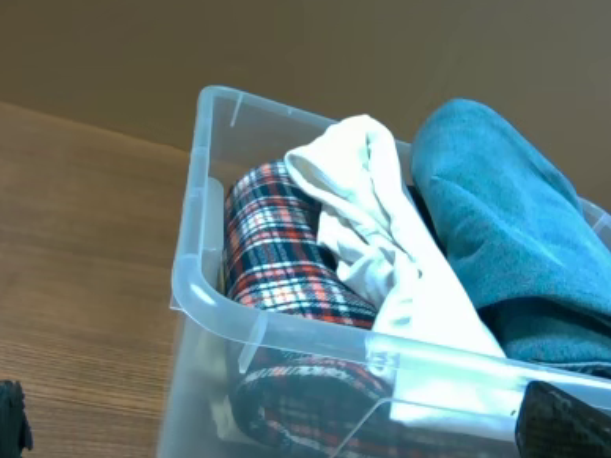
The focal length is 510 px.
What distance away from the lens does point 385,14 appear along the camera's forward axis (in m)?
0.551

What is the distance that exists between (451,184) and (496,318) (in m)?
0.096

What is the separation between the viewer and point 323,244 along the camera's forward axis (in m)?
0.309

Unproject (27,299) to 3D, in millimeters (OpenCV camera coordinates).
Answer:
(-180, 46, 320)

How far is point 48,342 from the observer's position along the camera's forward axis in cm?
29.9

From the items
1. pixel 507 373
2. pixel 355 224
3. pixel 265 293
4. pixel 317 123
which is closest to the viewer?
pixel 507 373

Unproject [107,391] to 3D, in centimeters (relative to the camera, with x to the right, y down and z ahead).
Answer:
(-11.3, 9.3, 28.6)

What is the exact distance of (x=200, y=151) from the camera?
287 mm

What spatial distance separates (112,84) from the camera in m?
0.547

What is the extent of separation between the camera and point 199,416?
0.725 feet

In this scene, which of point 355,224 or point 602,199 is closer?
point 355,224

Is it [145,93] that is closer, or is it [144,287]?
[144,287]

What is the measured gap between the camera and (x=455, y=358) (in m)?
0.205

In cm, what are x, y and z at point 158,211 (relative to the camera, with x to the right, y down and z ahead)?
(-13.7, -1.6, 46.8)

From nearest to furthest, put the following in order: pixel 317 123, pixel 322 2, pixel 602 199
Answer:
pixel 317 123 → pixel 322 2 → pixel 602 199

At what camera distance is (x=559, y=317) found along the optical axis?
0.267 meters

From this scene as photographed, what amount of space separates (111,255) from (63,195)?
0.288 ft

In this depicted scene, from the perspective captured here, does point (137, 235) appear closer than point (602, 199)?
Yes

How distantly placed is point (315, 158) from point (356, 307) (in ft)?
0.335

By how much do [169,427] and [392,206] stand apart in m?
0.180

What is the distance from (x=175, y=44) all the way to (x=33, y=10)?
144mm

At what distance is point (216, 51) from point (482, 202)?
0.342 metres

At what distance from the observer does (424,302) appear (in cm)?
26.3
